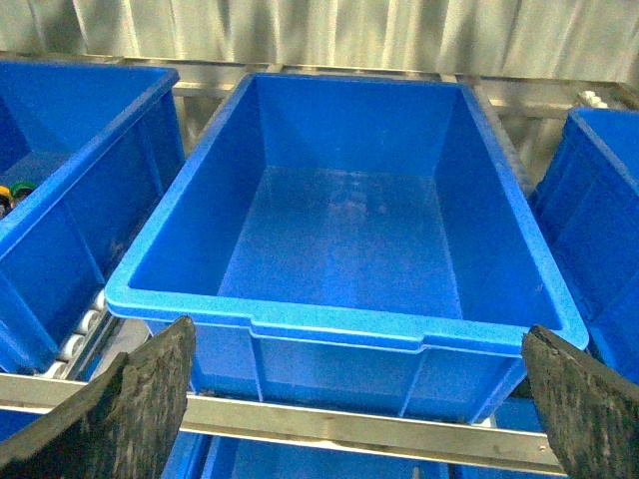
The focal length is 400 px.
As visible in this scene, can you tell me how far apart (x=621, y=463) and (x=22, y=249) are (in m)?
0.446

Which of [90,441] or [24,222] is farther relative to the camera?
[24,222]

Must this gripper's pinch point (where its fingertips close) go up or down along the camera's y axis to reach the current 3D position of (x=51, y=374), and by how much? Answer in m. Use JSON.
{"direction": "down", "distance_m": 0.110}

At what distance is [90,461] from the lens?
0.208 feet

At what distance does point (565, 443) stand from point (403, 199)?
61.6cm

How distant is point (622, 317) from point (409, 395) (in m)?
0.254

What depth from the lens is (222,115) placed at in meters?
0.543

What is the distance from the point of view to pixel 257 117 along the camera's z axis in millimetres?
669

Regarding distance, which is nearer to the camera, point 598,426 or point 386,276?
point 598,426

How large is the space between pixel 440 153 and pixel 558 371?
2.149 ft

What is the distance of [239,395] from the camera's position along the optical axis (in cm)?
39.4

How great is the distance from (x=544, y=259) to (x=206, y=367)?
12.08 inches

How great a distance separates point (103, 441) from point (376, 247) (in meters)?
0.537

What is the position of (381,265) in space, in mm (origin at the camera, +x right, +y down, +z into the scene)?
(88, 29, 561)

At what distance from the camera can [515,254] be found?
1.178 ft

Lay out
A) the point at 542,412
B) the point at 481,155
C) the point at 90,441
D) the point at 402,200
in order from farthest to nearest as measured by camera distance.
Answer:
the point at 402,200, the point at 481,155, the point at 542,412, the point at 90,441

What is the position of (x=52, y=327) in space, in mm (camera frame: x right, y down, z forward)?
(-285, 88, 421)

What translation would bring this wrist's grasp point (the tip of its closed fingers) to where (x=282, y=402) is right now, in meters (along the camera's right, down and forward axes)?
(-0.046, 0.135, 0.293)

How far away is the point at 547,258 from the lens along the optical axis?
322mm

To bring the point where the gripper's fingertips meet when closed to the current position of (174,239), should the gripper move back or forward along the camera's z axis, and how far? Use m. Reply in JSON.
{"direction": "forward", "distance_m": 0.279}

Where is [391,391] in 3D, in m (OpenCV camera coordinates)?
(0.066, 0.133, 0.361)

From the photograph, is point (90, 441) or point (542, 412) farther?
point (542, 412)

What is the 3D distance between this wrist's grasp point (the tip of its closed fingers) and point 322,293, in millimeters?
419

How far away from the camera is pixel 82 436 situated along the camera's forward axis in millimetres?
63

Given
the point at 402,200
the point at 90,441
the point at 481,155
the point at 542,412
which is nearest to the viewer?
the point at 90,441

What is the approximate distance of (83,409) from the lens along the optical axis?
0.219ft

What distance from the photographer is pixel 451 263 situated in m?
0.557
